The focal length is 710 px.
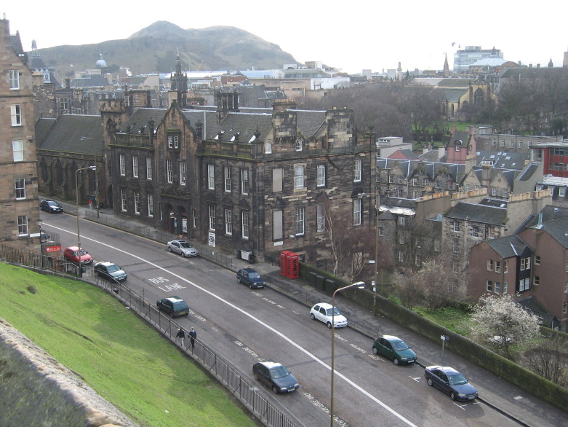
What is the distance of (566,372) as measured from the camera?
40745 millimetres

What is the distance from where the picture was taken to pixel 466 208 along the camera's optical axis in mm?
76743

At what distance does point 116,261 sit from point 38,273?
1109 cm

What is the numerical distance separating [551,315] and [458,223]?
13467 mm

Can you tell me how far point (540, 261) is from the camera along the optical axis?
69050mm

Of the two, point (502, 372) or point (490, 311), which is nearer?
point (502, 372)

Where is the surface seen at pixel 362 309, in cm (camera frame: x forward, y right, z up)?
(4657, 512, -625)

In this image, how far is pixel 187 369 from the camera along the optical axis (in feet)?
112

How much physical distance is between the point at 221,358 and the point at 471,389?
40.3ft

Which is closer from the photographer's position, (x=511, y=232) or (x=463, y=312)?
(x=463, y=312)

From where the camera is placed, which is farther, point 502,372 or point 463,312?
point 463,312

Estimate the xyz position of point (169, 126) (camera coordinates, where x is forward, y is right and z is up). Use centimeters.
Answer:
(6378, -1040, 786)

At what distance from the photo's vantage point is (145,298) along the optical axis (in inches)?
1792

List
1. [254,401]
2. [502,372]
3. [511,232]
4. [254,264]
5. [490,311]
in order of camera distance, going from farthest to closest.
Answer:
[511,232] > [254,264] > [490,311] > [502,372] > [254,401]

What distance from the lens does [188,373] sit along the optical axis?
3351 cm

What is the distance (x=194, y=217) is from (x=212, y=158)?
6.05 meters

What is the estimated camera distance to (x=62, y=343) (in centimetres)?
2641

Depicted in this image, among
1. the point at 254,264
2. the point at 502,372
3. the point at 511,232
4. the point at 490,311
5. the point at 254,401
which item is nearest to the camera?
the point at 254,401

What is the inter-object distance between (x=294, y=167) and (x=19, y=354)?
45823 mm

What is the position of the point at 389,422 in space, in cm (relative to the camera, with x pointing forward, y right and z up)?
(3113, 460, -913)

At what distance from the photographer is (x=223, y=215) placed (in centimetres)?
5912

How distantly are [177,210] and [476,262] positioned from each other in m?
28.9

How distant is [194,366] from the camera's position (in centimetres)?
3473
